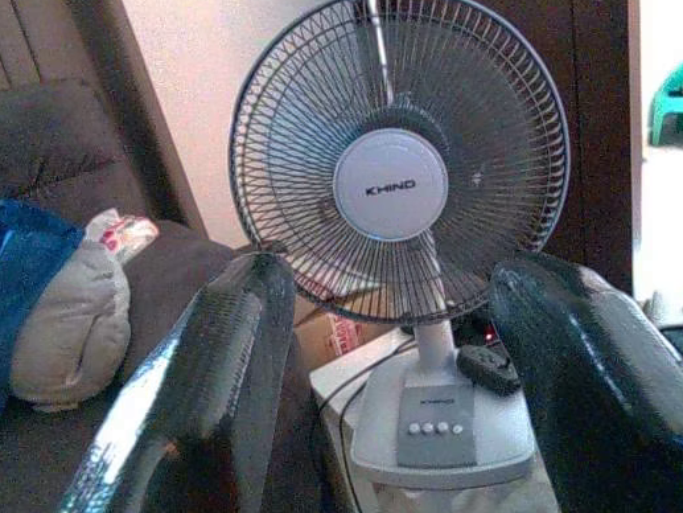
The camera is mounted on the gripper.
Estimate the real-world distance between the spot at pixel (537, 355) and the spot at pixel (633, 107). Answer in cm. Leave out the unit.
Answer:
116.6
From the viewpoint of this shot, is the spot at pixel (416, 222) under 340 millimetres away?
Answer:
nope
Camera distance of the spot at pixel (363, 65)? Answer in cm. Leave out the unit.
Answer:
52.9
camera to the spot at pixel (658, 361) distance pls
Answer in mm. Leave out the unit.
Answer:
62
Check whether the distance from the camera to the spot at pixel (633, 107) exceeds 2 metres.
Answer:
nope
